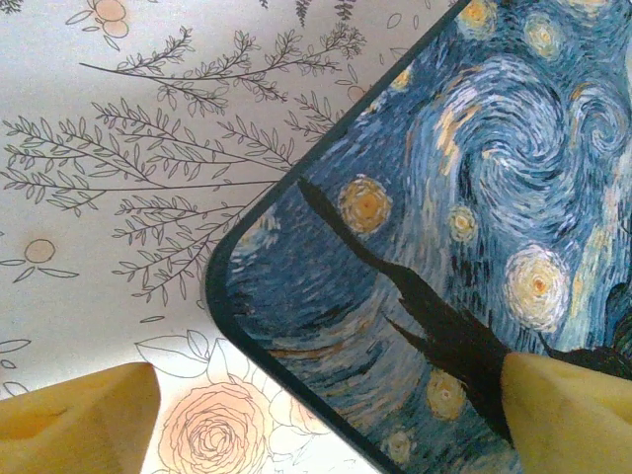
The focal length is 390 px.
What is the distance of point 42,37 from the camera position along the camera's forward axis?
0.14m

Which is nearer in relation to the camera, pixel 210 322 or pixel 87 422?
pixel 87 422

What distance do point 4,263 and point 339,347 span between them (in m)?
0.12

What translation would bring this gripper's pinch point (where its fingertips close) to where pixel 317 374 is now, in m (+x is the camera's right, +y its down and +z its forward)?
(-0.002, -0.006, -0.015)

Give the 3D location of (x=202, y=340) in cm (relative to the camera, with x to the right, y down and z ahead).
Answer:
(-4.3, 3.8, 14.1)

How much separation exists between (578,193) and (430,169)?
5.1 centimetres

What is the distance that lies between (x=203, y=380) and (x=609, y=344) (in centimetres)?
13.0

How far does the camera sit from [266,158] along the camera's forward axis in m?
0.16

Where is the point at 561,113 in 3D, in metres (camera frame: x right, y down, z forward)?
(0.072, -0.037, 0.113)

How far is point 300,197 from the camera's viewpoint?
0.268ft

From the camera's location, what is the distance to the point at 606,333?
0.353 feet

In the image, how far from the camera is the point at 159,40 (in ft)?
0.49

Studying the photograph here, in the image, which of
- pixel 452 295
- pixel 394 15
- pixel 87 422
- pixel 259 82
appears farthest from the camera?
pixel 394 15

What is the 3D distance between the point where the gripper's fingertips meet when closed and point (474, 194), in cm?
6.0

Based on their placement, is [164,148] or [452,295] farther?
[164,148]

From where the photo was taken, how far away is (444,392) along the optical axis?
0.285ft

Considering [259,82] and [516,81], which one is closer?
[516,81]

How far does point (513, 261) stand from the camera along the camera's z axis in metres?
0.10

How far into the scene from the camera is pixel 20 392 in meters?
0.12

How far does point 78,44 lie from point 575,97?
17.1 cm

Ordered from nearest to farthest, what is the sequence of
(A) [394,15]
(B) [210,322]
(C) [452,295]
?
(C) [452,295], (B) [210,322], (A) [394,15]

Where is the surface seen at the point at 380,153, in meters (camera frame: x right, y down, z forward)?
(0.014, -0.020, 0.089)

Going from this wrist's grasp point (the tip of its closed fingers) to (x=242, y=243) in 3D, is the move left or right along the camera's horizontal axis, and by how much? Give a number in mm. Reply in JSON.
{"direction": "left", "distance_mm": 17}

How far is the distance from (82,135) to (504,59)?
141 mm

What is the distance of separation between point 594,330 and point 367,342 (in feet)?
0.23

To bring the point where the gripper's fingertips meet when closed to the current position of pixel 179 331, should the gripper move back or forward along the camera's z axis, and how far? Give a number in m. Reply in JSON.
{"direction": "forward", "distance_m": 0.045}

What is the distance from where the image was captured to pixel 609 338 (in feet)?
0.35
